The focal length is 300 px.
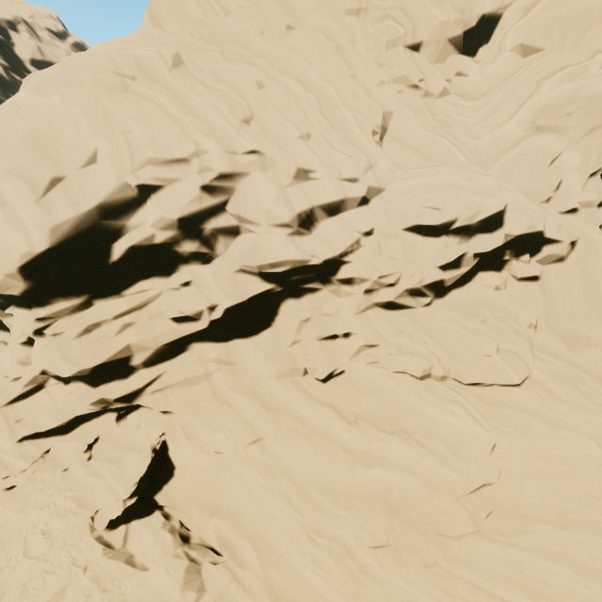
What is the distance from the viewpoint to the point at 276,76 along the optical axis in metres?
13.9

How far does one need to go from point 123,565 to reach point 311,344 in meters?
10.4

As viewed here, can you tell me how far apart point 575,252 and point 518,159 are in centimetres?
477

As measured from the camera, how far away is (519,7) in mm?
15148

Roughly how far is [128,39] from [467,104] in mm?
18558

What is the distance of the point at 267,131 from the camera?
39.4 ft

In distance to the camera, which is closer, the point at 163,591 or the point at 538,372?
the point at 163,591

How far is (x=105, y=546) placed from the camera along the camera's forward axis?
443 inches

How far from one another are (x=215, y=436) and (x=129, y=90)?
1363cm

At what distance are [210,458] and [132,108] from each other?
13.5 meters

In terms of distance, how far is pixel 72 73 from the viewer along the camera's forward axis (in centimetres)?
1096

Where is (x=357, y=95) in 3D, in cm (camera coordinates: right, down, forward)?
(284, -1027, 1504)

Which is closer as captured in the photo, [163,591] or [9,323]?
[163,591]

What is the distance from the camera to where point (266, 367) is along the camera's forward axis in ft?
44.7

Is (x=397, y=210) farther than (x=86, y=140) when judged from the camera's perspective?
Yes

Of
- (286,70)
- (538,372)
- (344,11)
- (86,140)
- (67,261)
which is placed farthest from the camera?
(344,11)

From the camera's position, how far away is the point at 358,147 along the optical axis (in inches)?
533

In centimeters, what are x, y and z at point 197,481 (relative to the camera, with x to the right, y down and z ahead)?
(-438, 759, 1269)

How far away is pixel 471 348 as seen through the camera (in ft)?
42.9

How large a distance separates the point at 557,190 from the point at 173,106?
52.3 feet

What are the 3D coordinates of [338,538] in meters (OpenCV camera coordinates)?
(1.28, 8.16, 10.34)

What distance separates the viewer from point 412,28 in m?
15.6

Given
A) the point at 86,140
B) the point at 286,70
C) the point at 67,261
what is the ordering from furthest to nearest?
the point at 286,70 → the point at 67,261 → the point at 86,140
